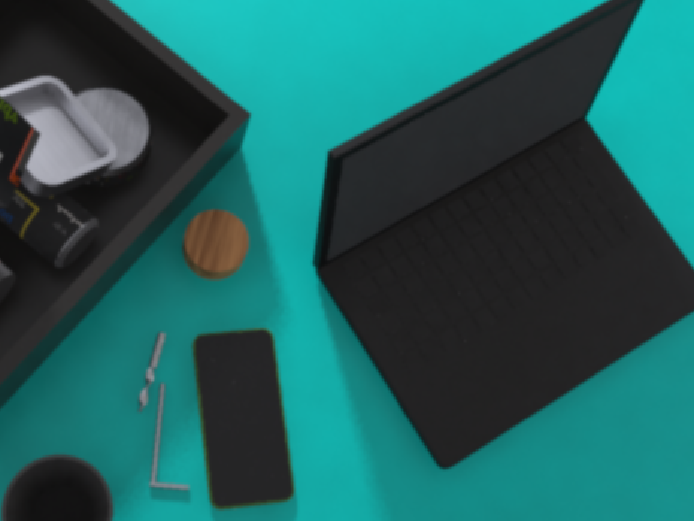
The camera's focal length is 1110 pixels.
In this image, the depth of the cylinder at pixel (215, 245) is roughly 0.948 metres.
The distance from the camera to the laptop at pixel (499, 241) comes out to 1.018 metres.
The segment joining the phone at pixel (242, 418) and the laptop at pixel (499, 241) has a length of 0.283 metres.
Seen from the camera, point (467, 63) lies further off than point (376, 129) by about 0.253 metres.
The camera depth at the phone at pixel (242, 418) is 0.930 metres.
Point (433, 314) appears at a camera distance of 0.986 metres.
